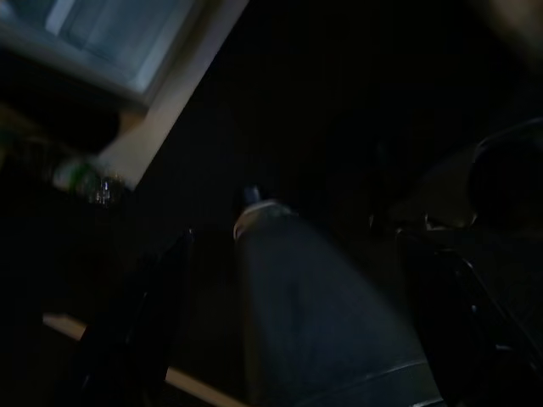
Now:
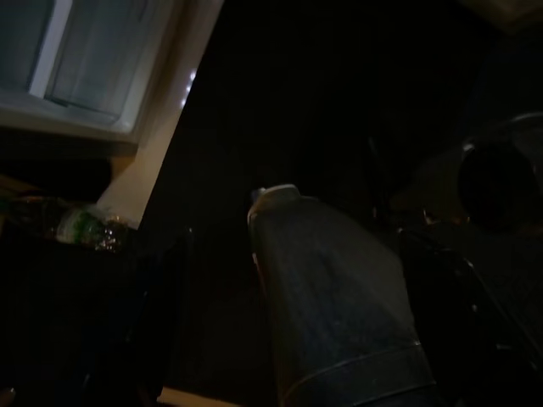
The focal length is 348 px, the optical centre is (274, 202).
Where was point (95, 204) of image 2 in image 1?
[96, 156]
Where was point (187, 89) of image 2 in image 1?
[207, 64]
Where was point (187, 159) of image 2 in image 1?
[194, 131]
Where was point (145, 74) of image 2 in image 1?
[170, 38]
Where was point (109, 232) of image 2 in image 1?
[105, 188]
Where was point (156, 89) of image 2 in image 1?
[177, 57]
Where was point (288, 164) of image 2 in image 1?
[291, 155]
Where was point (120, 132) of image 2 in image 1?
[133, 90]
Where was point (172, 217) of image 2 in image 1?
[169, 185]
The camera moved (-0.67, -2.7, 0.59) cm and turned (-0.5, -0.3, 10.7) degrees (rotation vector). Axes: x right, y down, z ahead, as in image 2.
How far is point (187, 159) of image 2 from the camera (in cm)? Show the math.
Match in image 1: (194, 131)
Lens distortion: small
Without the rotation = (194, 131) rotated by (0.5, 0.3, -10.7) degrees = (184, 144)
Disparity in y = 144 − 159 = -15 px
Pixels from centre = 144 − 202 = -58 px
Depth = (focal length × move down − pixels from centre × move ahead) / disparity = (348 × (-2.7) − (-58) × 0.59) / (-15) = (-939.6 − (-34.22)) / (-15) = -905.38 / (-15) = 60.4 cm
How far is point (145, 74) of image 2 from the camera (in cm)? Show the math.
Match in image 1: (170, 38)
Lens distortion: small
Without the rotation = (170, 38) rotated by (0.5, 0.3, -10.7) degrees = (143, 57)
Disparity in y = 57 − 74 = -17 px
Pixels from centre = 57 − 202 = -145 px
Depth = (focal length × move down − pixels from centre × move ahead) / disparity = (348 × (-2.7) − (-145) × 0.59) / (-17) = (-939.6 − (-85.55)) / (-17) = -854.05 / (-17) = 50.2 cm
